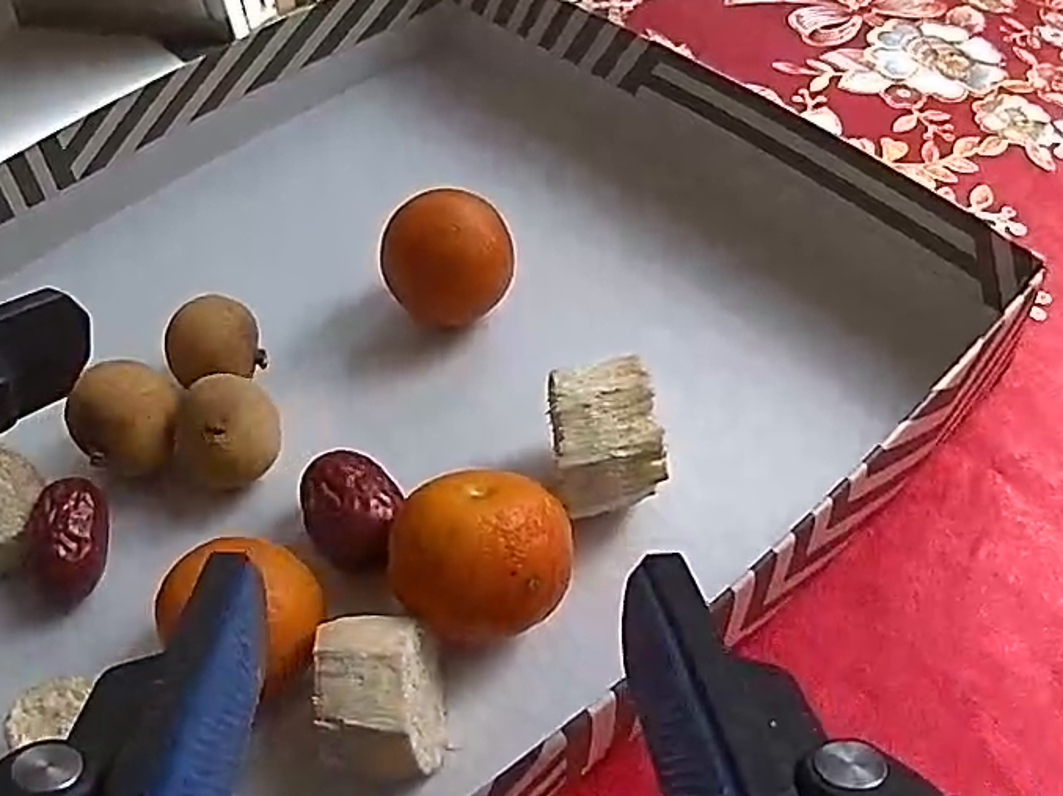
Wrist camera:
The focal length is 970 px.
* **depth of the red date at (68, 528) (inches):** 7.8
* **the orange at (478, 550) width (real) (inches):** 1.3
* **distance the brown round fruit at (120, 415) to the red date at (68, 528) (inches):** 1.1
